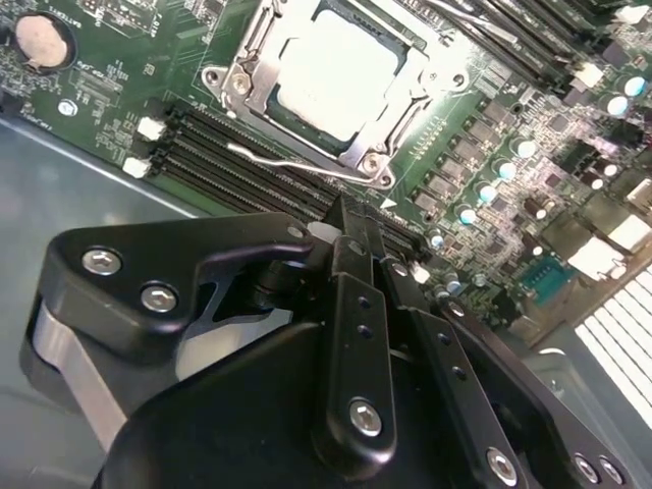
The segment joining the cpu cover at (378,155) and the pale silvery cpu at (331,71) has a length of 4.3 cm.
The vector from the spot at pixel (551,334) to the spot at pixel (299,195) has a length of 15.2 cm.
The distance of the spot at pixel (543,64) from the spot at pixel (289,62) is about 10.9 cm.
